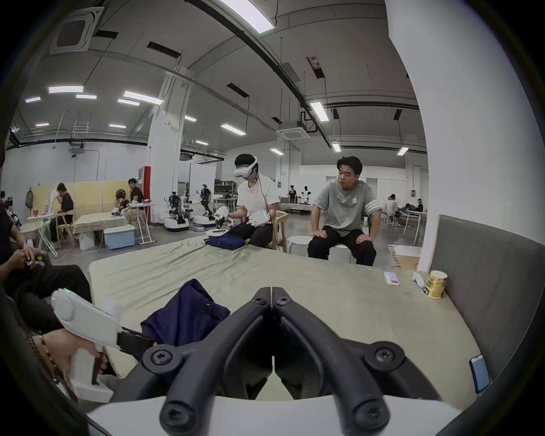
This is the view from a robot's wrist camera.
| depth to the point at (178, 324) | 12.5 inches |
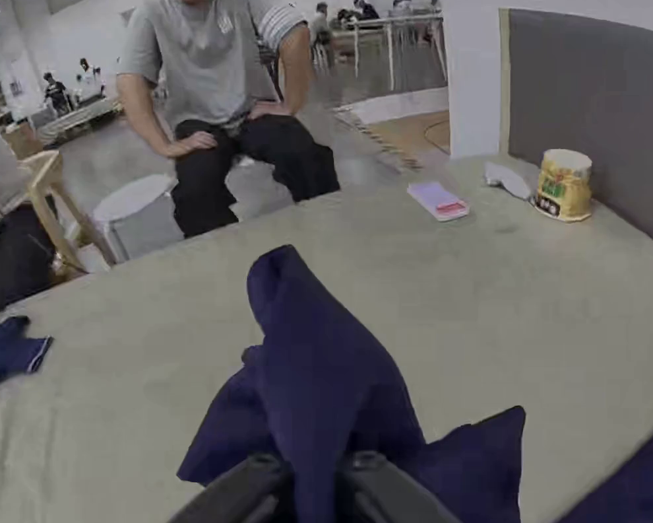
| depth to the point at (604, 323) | 17.6 inches |
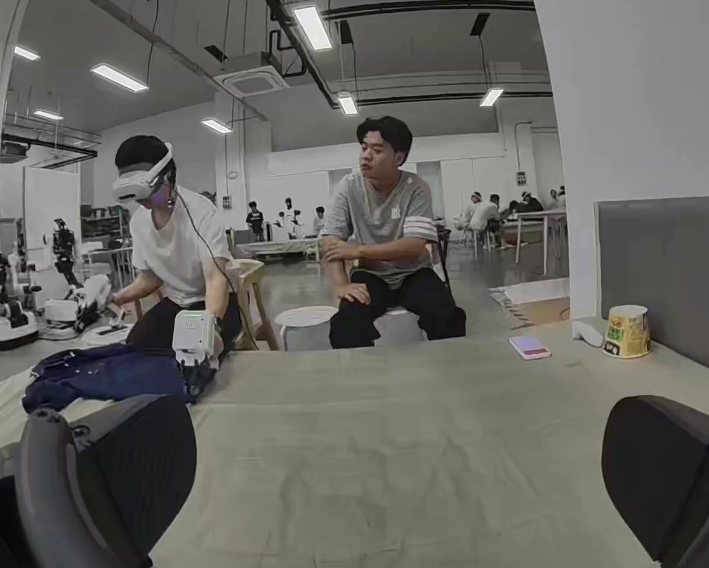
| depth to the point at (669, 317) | 25.9 inches |
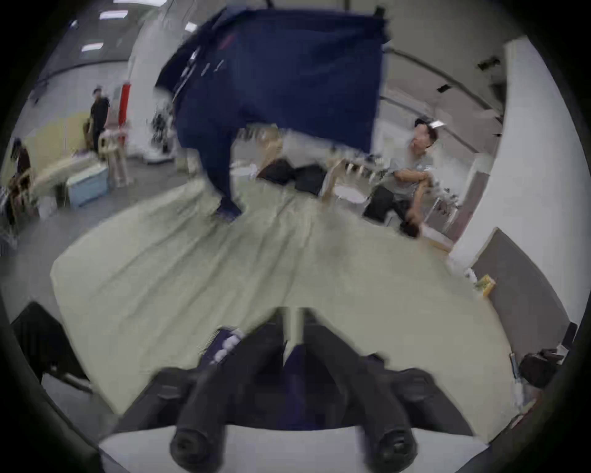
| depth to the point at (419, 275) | 25.2 inches |
